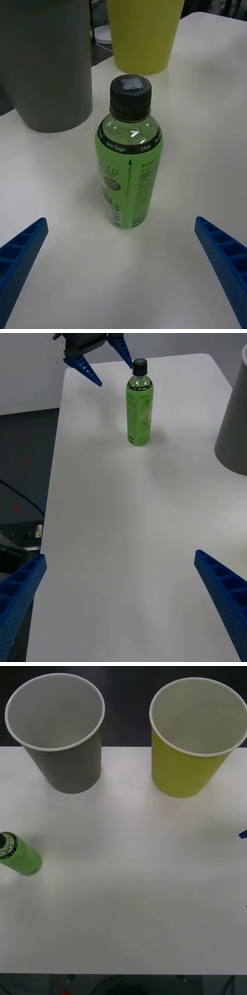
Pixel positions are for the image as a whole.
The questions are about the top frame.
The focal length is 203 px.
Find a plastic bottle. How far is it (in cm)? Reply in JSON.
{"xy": [128, 164], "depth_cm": 16.8}
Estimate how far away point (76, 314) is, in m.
0.23
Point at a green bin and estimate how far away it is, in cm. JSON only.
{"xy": [144, 36], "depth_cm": 46.5}
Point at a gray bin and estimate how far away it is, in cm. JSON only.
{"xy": [51, 66], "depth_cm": 30.7}
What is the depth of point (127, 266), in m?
0.26
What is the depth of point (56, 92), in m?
0.34
